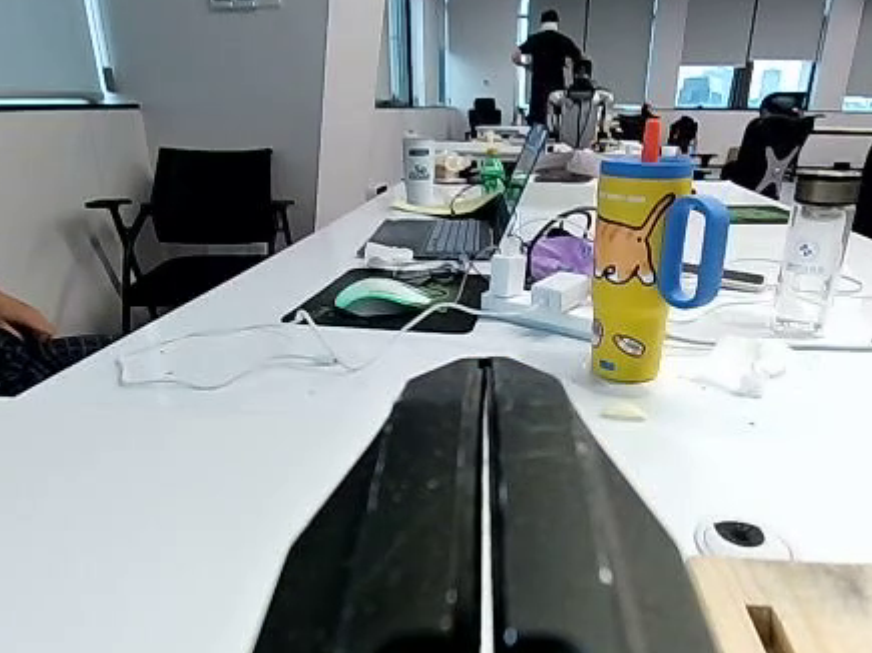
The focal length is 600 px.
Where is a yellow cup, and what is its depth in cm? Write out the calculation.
Position in the image: (646, 199)
Opposite edges: (653, 377), (666, 159)
Span in the image = sqrt((666 - 653)^2 + (377 - 159)^2) = 218 px
Real span: about 20.7 cm
Distance = focal length * real span / span in the image = 600 * 20.7 / 218 = 57.0 cm
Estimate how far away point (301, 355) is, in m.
0.64
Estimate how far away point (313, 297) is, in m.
0.83
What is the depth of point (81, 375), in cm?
58.6
